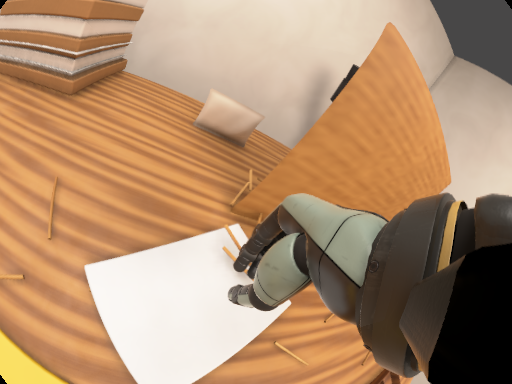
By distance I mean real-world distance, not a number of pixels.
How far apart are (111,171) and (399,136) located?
57.2 centimetres

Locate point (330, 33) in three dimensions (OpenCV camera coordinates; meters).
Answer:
(0.488, -1.038, 0.866)

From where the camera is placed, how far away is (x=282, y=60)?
1.008m

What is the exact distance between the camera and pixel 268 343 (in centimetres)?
25.1

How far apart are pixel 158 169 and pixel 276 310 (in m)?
0.369

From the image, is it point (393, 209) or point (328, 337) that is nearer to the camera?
point (328, 337)

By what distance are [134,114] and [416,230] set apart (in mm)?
606

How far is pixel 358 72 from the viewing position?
8.56 inches

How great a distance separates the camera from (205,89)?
1096 mm

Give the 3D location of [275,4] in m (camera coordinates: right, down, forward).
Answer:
(0.116, -1.115, 0.729)

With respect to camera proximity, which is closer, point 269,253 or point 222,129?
point 269,253

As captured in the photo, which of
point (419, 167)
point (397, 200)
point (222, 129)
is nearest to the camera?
point (419, 167)

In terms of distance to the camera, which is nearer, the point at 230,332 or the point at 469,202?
the point at 230,332

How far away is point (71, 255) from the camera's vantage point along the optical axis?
0.165 metres

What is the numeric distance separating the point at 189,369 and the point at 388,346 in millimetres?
256

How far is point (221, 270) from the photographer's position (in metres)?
0.293

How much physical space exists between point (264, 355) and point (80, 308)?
11.18 inches

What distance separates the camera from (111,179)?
11.16 inches

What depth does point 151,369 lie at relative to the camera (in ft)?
0.426

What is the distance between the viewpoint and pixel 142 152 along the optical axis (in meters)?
0.373

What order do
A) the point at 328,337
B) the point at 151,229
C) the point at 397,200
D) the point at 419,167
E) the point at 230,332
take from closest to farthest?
the point at 230,332 < the point at 151,229 < the point at 328,337 < the point at 419,167 < the point at 397,200

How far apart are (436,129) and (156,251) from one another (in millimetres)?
629

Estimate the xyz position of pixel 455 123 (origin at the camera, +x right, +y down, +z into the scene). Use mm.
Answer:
(1649, -566, 859)
